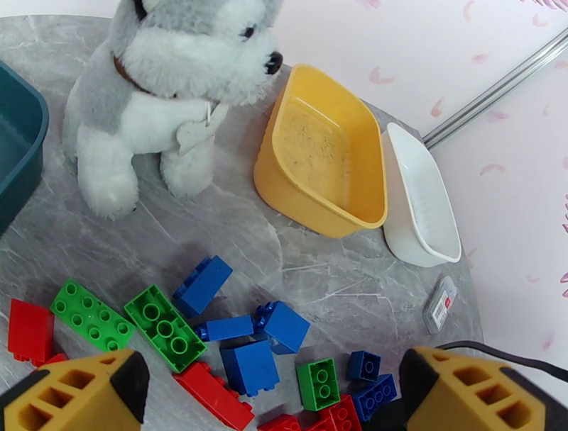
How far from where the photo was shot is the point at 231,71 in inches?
5.75

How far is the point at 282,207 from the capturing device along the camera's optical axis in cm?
31.2

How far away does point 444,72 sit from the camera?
51.9 cm

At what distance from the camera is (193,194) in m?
0.272

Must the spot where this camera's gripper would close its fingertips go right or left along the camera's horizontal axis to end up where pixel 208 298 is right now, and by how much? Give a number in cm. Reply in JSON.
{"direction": "left", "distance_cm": 5.3}

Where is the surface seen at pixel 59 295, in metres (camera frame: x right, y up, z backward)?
(-0.154, -0.052, -0.164)

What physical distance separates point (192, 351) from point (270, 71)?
202 mm

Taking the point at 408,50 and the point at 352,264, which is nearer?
the point at 352,264

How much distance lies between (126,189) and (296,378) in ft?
0.753

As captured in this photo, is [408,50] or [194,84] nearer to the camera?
[194,84]

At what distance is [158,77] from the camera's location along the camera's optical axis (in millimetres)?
133

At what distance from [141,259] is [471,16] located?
0.673 meters

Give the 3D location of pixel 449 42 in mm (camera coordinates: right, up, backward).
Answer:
(356, 367, -436)

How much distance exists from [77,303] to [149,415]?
103 mm

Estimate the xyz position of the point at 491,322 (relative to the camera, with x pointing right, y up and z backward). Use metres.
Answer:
(0.546, -0.253, -0.561)

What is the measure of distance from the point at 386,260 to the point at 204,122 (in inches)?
12.49

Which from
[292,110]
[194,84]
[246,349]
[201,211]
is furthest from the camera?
[292,110]

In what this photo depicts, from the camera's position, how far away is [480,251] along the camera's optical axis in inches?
24.33

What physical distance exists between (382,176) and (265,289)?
20.7 centimetres

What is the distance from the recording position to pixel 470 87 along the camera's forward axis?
55.7cm

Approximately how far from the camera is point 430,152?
74.7cm

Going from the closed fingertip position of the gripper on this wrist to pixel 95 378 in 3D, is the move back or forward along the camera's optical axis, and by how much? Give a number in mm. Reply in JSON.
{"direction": "back", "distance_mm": 25}

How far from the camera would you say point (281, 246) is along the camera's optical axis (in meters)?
0.315

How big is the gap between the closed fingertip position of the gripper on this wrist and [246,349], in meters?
0.137

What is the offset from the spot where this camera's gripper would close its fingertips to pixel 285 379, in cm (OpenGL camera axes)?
(0.7, -10.0, -16.3)

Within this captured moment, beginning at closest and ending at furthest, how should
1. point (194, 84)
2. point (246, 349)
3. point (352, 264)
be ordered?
point (194, 84) → point (246, 349) → point (352, 264)

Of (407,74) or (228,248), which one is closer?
(228,248)
